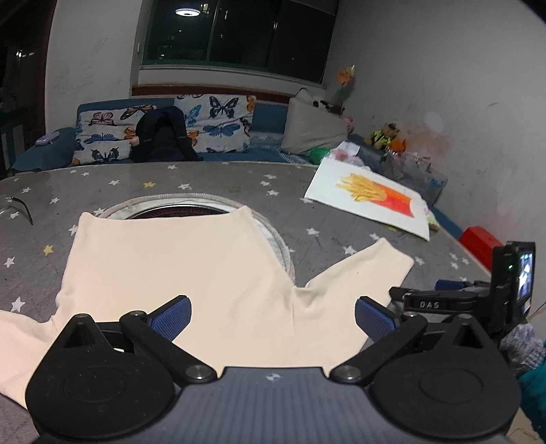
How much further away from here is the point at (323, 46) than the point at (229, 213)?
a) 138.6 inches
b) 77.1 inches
b
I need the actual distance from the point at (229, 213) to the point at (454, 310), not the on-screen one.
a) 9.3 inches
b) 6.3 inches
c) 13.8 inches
c
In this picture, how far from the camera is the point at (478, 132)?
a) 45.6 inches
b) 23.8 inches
a
